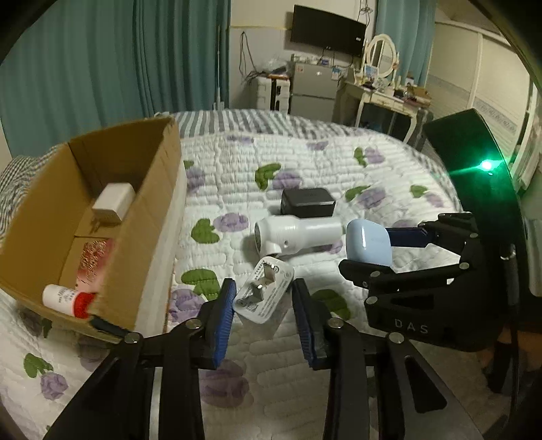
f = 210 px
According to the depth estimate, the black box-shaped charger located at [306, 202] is 26cm from the camera.
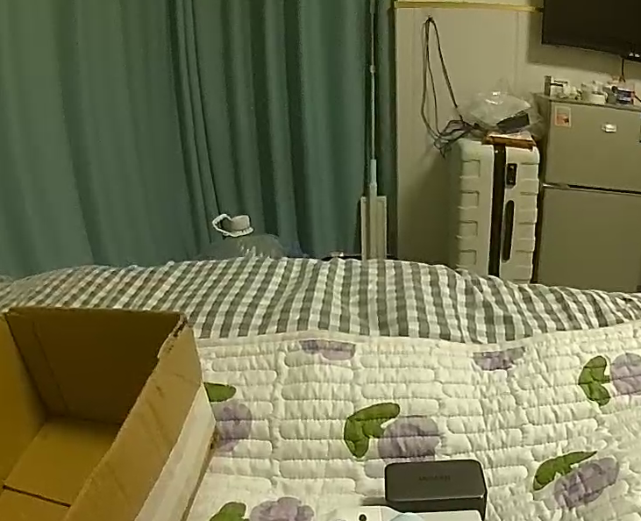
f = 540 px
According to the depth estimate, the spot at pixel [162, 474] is 29cm from the camera.
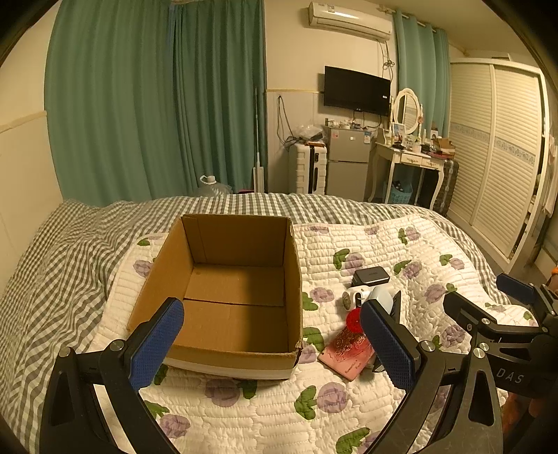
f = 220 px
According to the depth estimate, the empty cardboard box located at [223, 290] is 35cm from the camera.
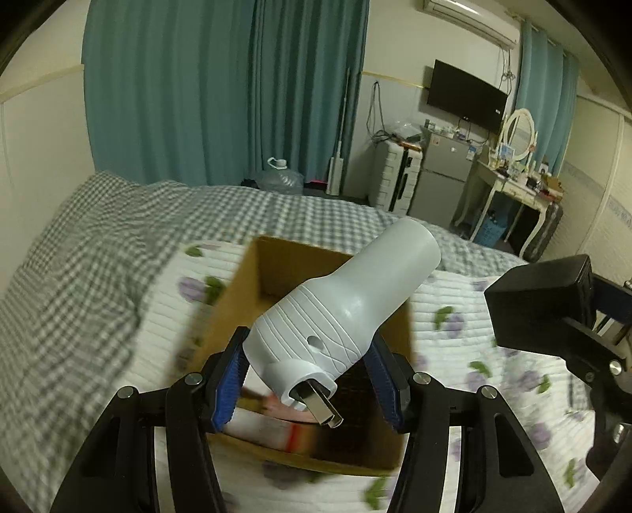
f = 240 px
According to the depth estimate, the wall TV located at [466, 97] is 126cm from the camera.
